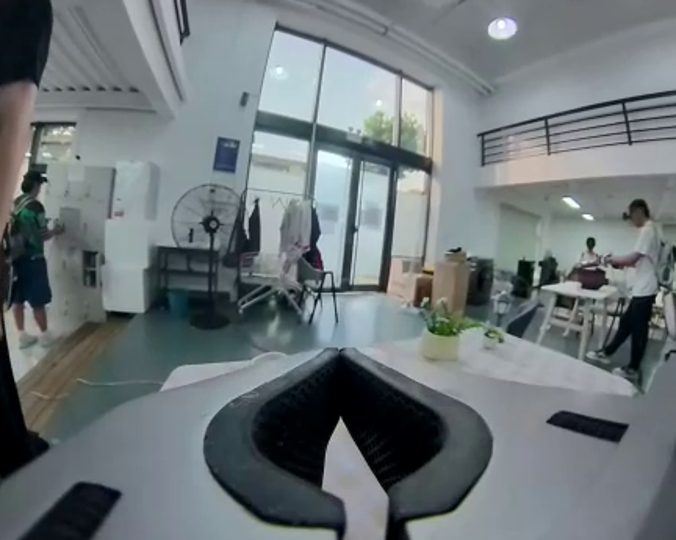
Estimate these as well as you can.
Which sits in front relative to the camera, point (482, 199) or point (213, 90)?
Answer:
point (213, 90)
What's the camera's distance to the fan near (205, 218)? [meters] Just the number.
Answer:
2.21
How far is point (507, 273) from me, looking through this camera? [meters] Just the number.
Answer:
5.46
